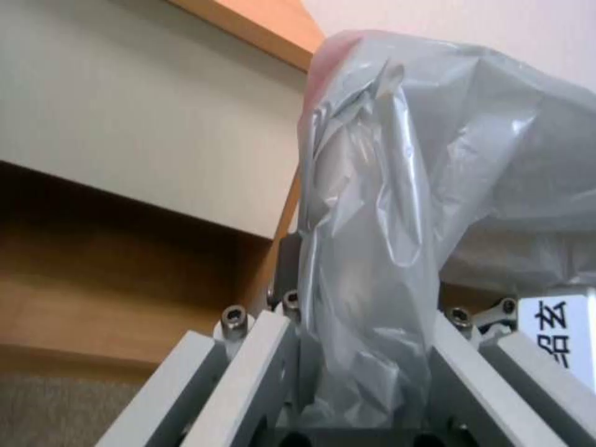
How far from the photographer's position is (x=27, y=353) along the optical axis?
39.0 centimetres

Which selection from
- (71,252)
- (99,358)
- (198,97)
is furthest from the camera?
(71,252)

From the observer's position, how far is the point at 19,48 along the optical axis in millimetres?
218

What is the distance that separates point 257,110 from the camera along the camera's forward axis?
26.4 cm

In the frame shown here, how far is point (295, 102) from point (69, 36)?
17.2 cm

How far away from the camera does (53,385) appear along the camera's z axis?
1.393 ft

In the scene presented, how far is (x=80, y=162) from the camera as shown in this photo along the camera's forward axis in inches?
10.44

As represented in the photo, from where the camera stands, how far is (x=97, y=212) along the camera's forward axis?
54.7cm

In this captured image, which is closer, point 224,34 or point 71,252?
point 224,34

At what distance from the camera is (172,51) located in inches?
9.12

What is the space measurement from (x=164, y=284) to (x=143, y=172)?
27.9 centimetres

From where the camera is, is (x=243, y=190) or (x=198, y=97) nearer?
(x=198, y=97)

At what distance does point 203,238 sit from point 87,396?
27.2cm

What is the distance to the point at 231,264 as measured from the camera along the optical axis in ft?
1.975

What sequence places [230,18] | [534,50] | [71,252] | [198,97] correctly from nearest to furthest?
[230,18] → [198,97] → [71,252] → [534,50]

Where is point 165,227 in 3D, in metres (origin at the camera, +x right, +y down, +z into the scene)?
(-0.261, 0.005, 0.593)

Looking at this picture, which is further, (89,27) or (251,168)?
(251,168)

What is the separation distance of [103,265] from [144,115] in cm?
32.7

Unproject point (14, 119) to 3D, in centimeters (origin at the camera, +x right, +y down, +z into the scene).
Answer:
(-22.8, -6.3, 24.1)

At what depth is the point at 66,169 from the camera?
10.49 inches

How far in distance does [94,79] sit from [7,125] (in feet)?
0.266

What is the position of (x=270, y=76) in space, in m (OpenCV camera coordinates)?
(-0.023, -0.092, 0.250)

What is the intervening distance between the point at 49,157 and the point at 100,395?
0.307 metres
